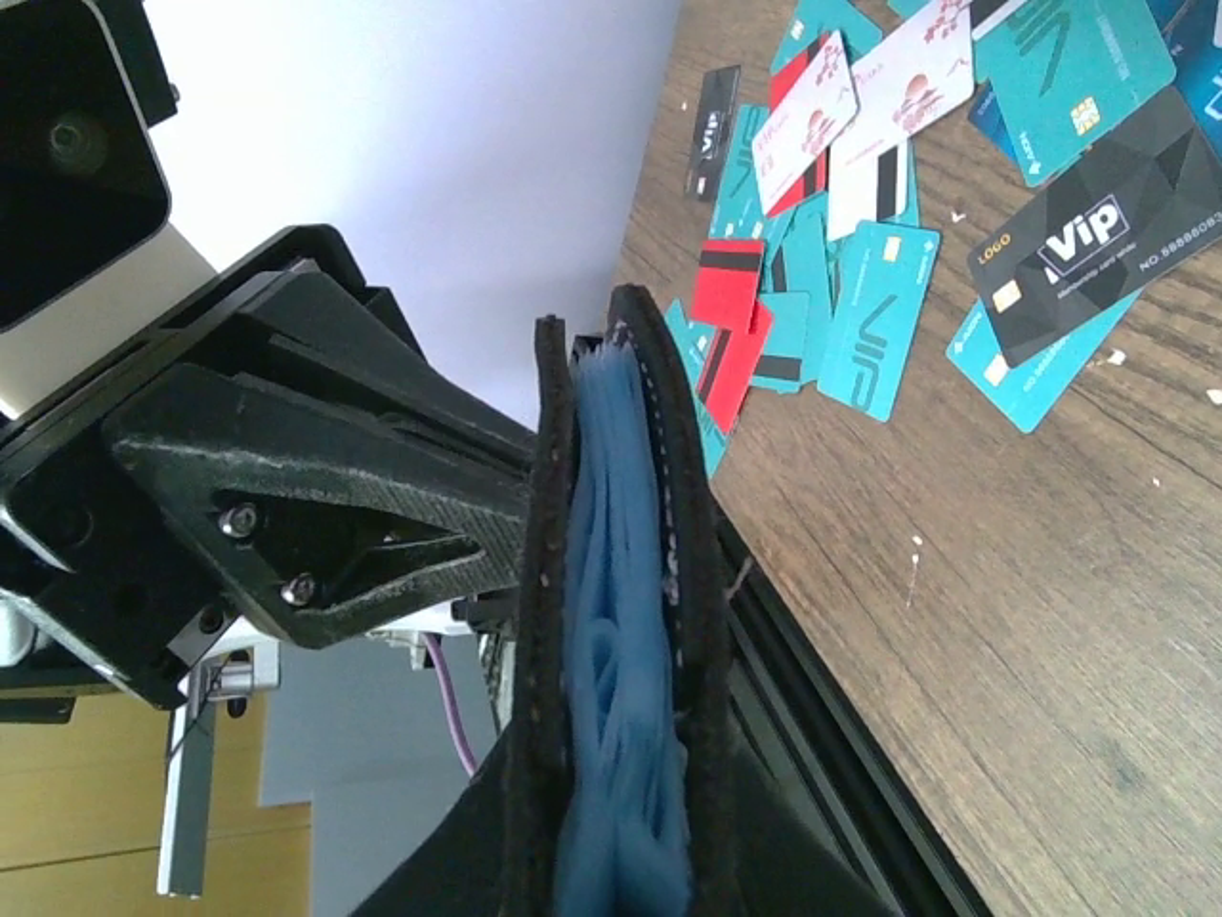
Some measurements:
<question>How long is it, the teal card seen at (884, 258)? [centimeters]</question>
<answer>8.5 centimetres.</answer>
<question>Find the depth of the black VIP card seen at (1135, 209). [centimeters]</question>
<answer>23.8 centimetres.</answer>
